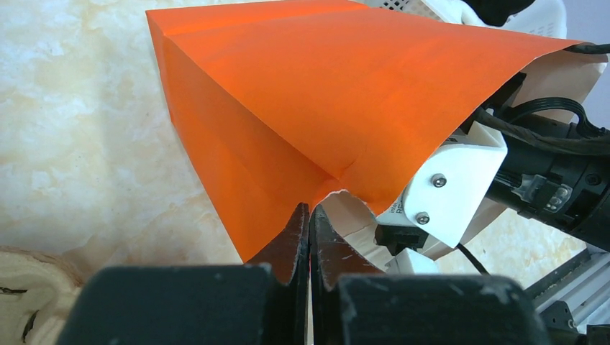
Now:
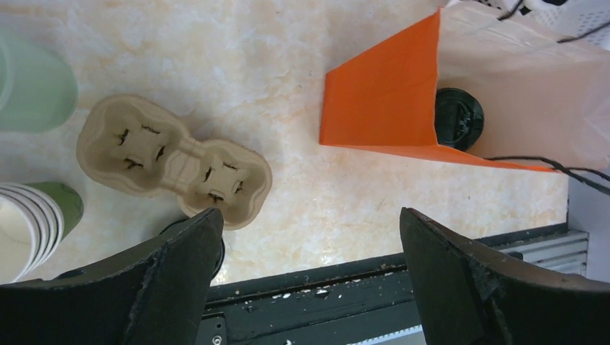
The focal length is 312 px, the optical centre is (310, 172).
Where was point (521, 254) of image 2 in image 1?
[563, 301]
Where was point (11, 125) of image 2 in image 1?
out of view
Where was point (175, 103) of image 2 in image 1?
[59, 233]
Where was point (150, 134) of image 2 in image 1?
[6, 298]
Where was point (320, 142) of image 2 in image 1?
hidden
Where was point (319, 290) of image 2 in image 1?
out of view
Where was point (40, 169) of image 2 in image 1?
out of view
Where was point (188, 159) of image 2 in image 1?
hidden
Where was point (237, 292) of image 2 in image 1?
out of view
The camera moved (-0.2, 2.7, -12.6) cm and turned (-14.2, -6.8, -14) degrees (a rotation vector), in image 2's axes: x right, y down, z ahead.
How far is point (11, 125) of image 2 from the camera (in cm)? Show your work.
In image 1: out of view, so can't triangulate
Depth by eye ≈ 29.3 cm
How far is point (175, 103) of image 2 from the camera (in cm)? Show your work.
In image 1: (59, 233)
Lens distortion: small
Without the rotation = (59, 233) rotated by (14.2, 6.8, 14) degrees = (116, 100)
Disparity in x = 116 − 175 = -59 px
Pixels from centre = 116 − 310 = -194 px
Depth = (focal length × move right − pixels from centre × move ahead) ÷ disparity = (312 × (-0.2) − (-194) × (-12.6)) ÷ (-59) = (-62.4 − 2444.4) ÷ (-59) = -2506.8 ÷ (-59) = 42.5 cm
